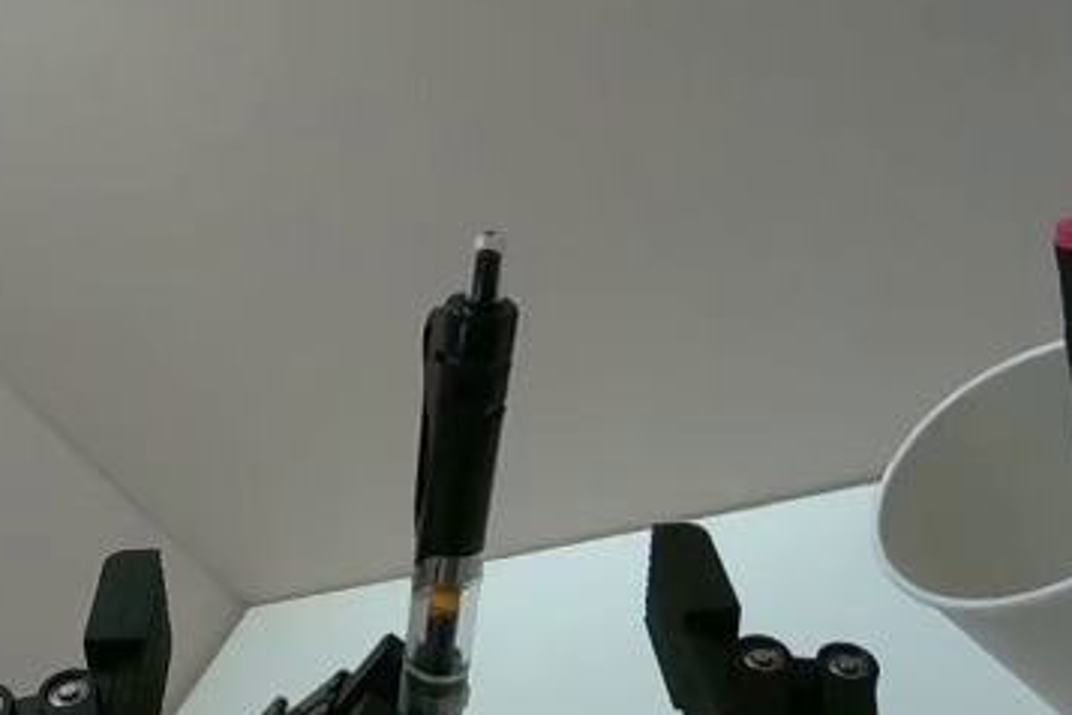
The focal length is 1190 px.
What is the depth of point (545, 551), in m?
0.67
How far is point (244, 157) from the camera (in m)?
0.58
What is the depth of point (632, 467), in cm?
60.5
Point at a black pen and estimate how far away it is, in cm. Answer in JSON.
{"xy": [469, 328], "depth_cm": 18.4}
